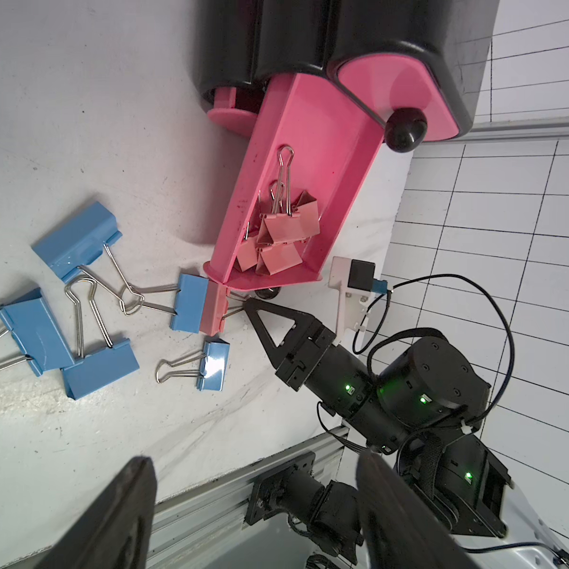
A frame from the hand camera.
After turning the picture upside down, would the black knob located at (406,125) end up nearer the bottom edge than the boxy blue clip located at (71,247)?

yes

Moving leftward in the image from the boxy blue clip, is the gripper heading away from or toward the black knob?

away from

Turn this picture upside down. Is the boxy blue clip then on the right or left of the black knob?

right

